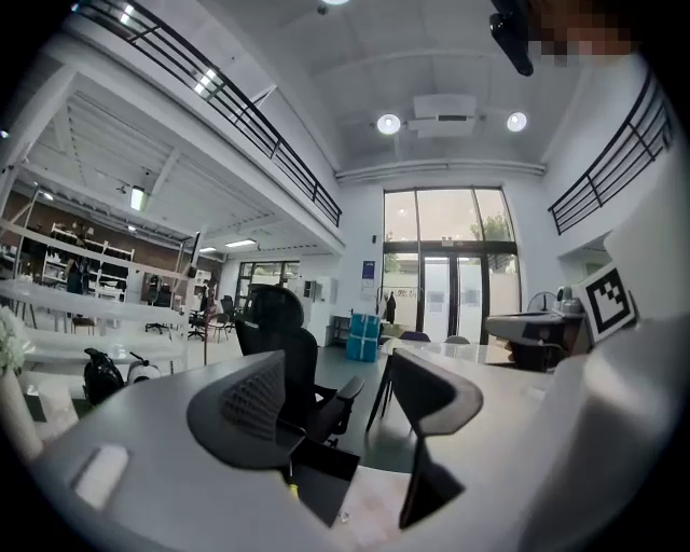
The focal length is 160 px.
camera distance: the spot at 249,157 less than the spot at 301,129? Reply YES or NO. YES.
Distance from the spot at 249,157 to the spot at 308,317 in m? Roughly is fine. 3.4
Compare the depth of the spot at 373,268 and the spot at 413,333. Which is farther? spot at 373,268
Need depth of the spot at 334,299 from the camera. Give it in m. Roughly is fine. 4.2
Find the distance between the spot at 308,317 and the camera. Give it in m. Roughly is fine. 3.9
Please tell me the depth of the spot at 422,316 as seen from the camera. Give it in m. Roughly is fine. 3.6
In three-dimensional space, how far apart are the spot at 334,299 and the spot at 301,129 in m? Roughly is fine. 4.2
